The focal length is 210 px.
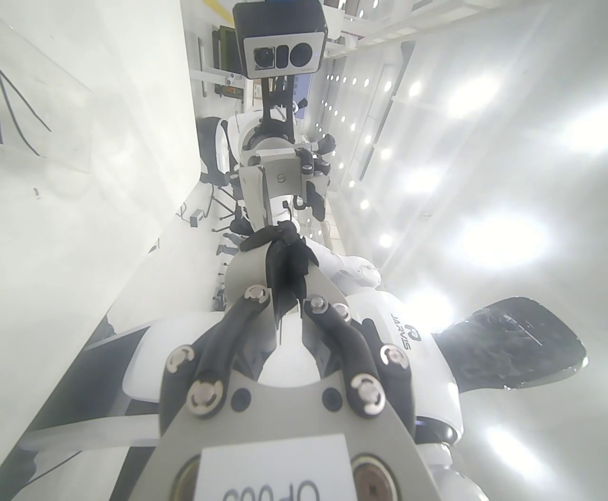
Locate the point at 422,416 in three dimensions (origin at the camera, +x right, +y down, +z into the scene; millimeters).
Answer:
(212, 272, 344)

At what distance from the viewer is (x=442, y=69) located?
4395mm

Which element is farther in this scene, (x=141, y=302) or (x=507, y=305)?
(x=141, y=302)

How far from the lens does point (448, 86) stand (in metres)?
4.283

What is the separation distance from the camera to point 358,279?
609mm

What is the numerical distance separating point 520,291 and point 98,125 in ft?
16.472

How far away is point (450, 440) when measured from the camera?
0.364 metres

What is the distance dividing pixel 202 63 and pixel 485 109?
15.266 ft

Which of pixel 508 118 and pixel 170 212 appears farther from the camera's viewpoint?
pixel 508 118

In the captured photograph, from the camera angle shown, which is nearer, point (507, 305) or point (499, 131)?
point (507, 305)

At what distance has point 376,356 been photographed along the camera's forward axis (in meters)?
0.072

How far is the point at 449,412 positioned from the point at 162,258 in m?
2.081

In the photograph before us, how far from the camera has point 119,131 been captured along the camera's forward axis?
1.128ft

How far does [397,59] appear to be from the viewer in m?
5.285

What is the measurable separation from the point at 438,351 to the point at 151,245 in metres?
0.645

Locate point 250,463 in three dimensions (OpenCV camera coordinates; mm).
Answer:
(-9, 47, 46)

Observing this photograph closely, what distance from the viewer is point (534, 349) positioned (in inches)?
16.40

